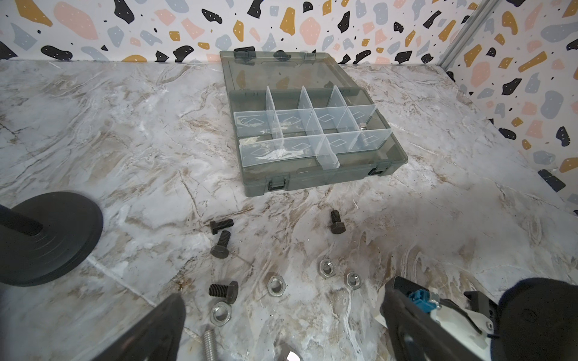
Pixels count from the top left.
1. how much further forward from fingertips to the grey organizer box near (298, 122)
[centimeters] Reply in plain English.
The remaining forward travel before the fingers are even with the grey organizer box near (298, 122) is 34.5 centimeters.
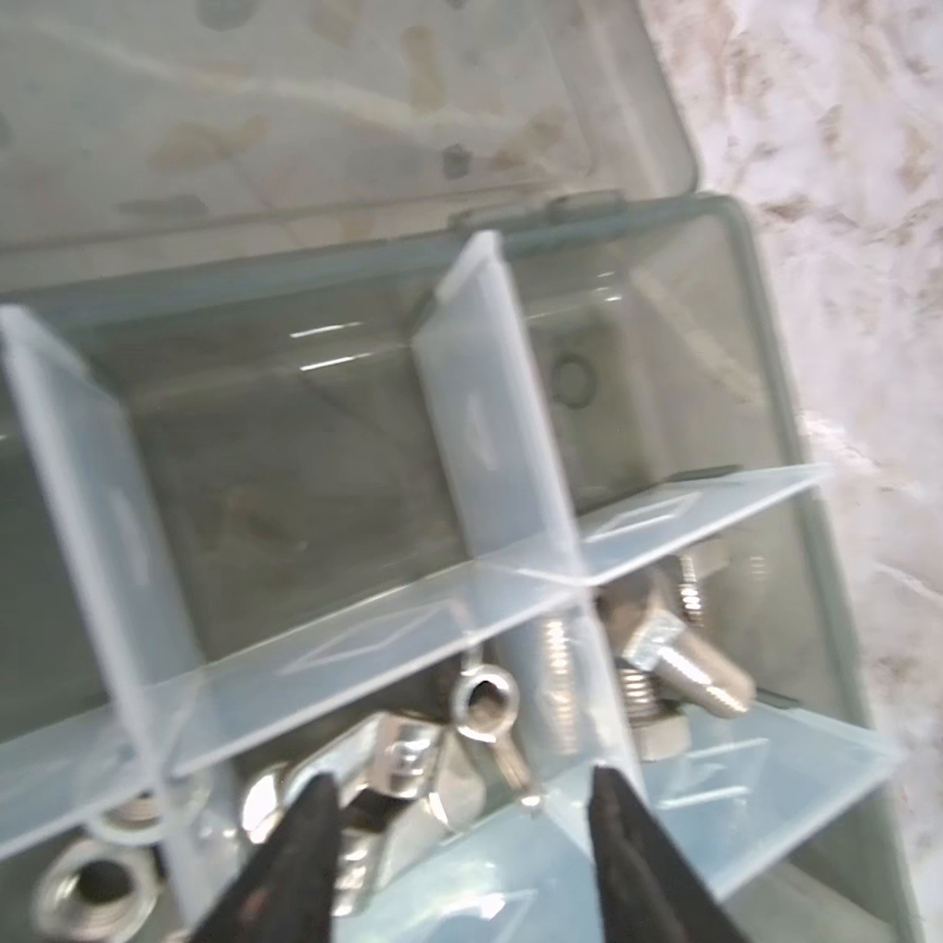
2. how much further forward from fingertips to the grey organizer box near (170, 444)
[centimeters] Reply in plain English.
The remaining forward travel before the fingers are even with the grey organizer box near (170, 444) is 5.2 centimeters.
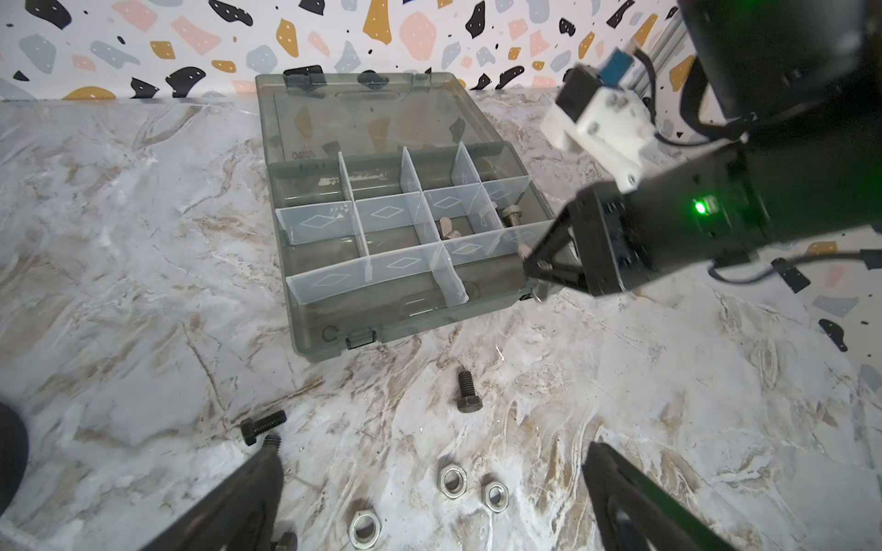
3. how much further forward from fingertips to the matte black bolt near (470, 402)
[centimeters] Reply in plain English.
The remaining forward travel before the fingers are even with the matte black bolt near (470, 402) is 14.4 centimeters.
